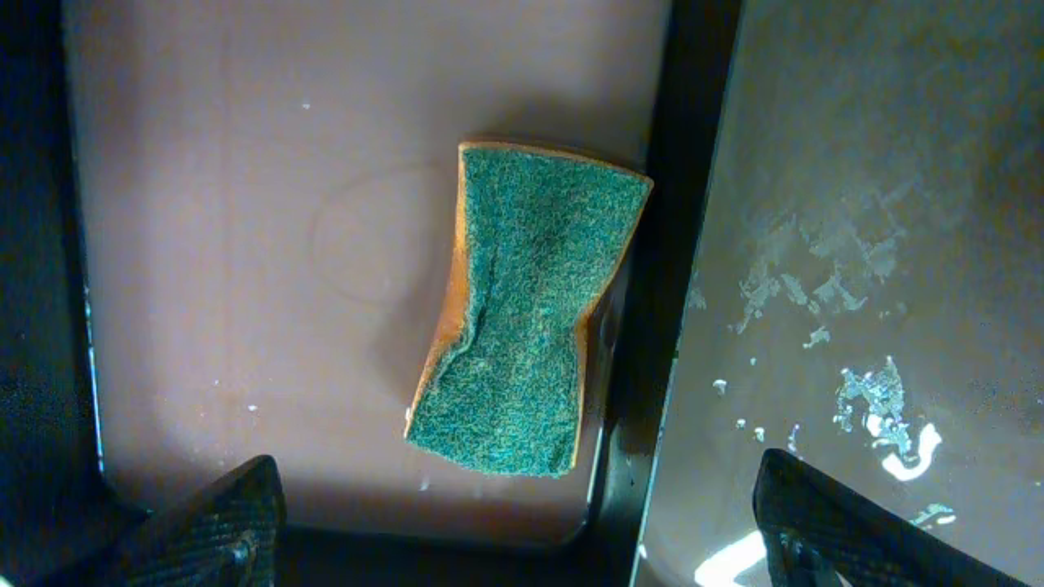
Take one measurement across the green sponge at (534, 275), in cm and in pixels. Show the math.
Physical size ≈ 9.3 cm
Edges: (497, 473), (558, 151)
Size in pixels = √((558 − 497)² + (473 − 151)²) = 328 px
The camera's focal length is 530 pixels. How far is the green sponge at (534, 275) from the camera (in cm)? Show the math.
Distance from the camera = focal length × physical size / size in pixels = 530 × 9.3 / 328 = 15.0 cm
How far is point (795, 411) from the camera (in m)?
0.182
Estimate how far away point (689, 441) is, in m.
0.185
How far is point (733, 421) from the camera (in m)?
0.183
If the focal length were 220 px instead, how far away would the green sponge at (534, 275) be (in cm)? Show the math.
Distance from the camera = focal length × physical size / size in pixels = 220 × 9.3 / 328 = 6.2 cm
